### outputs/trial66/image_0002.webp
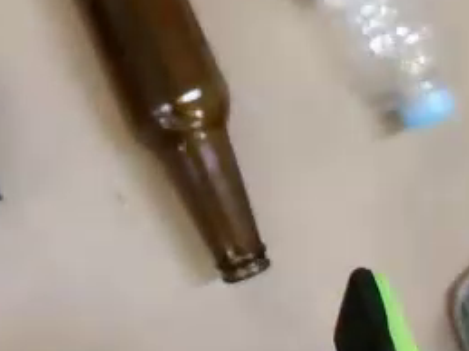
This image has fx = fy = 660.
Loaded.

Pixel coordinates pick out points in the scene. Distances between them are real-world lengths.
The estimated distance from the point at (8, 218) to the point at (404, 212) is 24.2 centimeters.
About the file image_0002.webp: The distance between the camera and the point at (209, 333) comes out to 34.4 centimeters.
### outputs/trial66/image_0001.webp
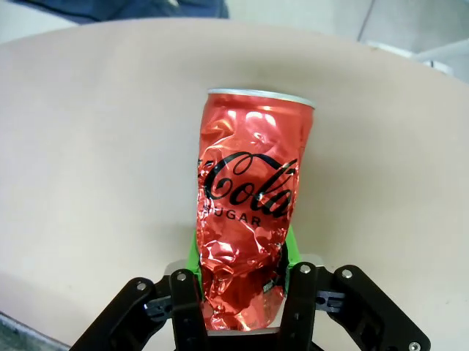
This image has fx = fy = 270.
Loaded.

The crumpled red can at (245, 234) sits 11.2 centimeters from the camera.
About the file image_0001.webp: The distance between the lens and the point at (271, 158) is 10.5 centimeters.
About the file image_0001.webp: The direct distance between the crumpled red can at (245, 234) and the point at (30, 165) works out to 17.5 centimeters.
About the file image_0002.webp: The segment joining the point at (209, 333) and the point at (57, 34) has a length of 18.0 centimeters.
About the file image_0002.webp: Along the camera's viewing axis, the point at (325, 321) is 37.4 centimeters out.
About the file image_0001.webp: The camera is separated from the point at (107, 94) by 14.8 centimeters.
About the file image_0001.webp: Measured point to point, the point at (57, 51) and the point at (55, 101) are 3.8 centimeters apart.
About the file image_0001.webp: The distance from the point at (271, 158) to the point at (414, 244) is 13.9 centimeters.
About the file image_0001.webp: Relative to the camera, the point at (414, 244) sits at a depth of 15.8 centimeters.
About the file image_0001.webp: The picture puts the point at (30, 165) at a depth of 16.3 centimeters.
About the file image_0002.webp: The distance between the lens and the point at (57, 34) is 33.6 centimeters.
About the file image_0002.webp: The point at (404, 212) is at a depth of 41.1 centimeters.
